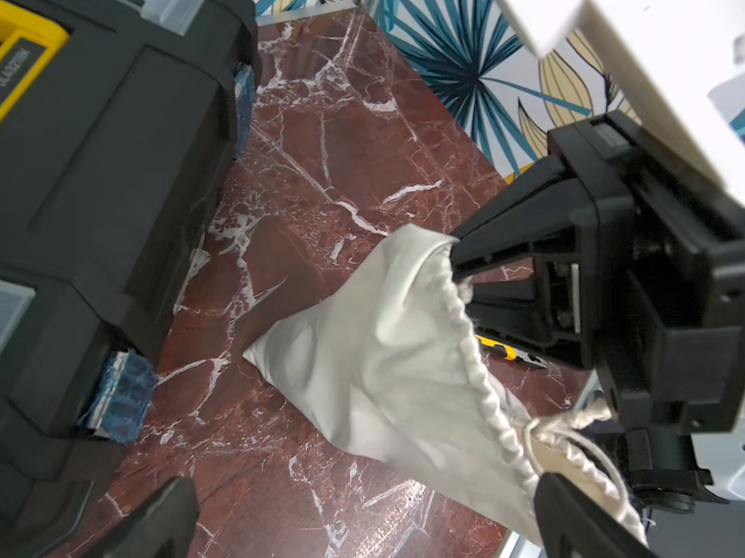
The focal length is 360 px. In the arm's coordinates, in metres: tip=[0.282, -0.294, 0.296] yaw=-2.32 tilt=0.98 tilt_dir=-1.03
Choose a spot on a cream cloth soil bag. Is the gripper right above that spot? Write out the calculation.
Cream cloth soil bag: at (374, 360)
Going straight down, the gripper lands at: (247, 477)
Offset right in the image: about 0.024 m
Offset up in the image: about 0.047 m
Image right, in the arm's axes = (cos(yaw), sin(yaw)) = (cos(-2.32), sin(-2.32)) = (-0.681, -0.732)
Image up, in the arm's axes = (-sin(yaw), cos(yaw)) = (0.732, -0.681)
Move = offset right * image right + offset up * image up = 0.024 * (-0.681, -0.732) + 0.047 * (0.732, -0.681) = (0.018, -0.050) m
Goal = tip + move = (0.282, -0.294) + (0.018, -0.050) = (0.300, -0.344) m
Distance to move = sqrt(0.018^2 + (-0.050)^2) = 0.053 m
Lined up (within 0.02 m)? 0.053 >= 0.02, so no
